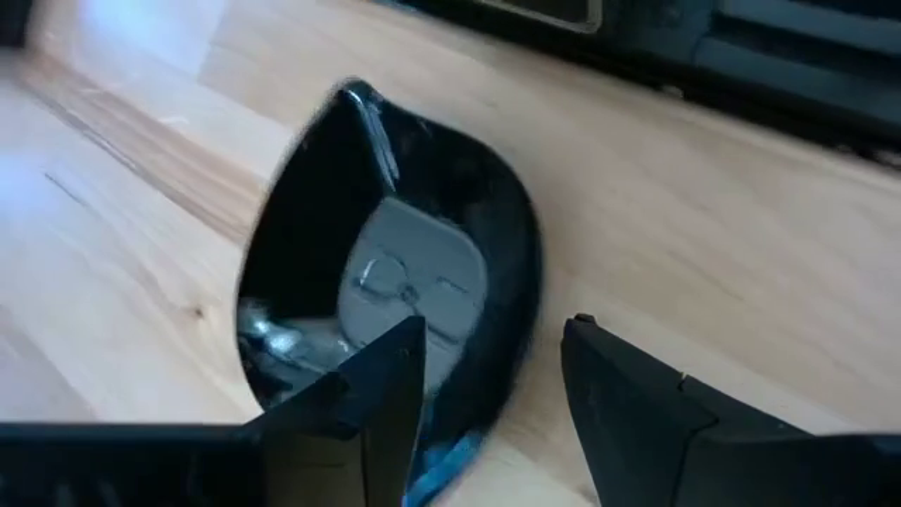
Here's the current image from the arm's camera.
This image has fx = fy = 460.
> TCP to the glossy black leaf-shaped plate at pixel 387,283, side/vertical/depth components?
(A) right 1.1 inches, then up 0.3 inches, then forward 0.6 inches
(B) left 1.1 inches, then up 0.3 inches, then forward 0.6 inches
B
